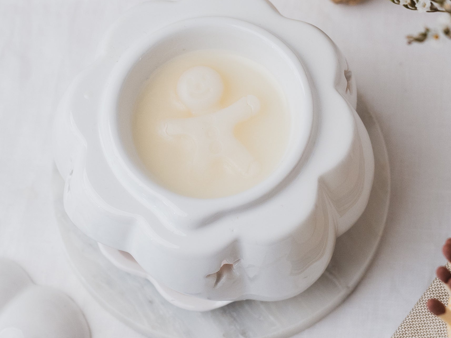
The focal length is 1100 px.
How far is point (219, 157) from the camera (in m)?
0.38
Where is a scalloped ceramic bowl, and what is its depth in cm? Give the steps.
Location: (229, 225)
Edges: (95, 61), (333, 248)
Size in pixels = √((333 − 95)² + (248 − 61)²) = 303 px
Actual size ≈ 10.3 cm
Depth = focal length × actual size ÷ size in pixels = 1100 × 10.3 ÷ 303 = 37.4 cm
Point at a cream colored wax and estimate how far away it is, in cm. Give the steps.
Location: (211, 124)
Edges: (134, 137), (287, 111)
Size in pixels = √((287 − 134)² + (137 − 111)²) = 155 px
Actual size ≈ 5.4 cm
Depth = focal length × actual size ÷ size in pixels = 1100 × 5.4 ÷ 155 = 38.3 cm
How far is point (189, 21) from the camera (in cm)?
38.5
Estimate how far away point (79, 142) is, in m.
0.38
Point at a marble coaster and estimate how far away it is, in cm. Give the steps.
Location: (240, 312)
Edges: (104, 305), (376, 247)
Size in pixels = √((376 − 104)² + (305 − 247)²) = 278 px
Actual size ≈ 10.6 cm
Depth = focal length × actual size ÷ size in pixels = 1100 × 10.6 ÷ 278 = 41.9 cm
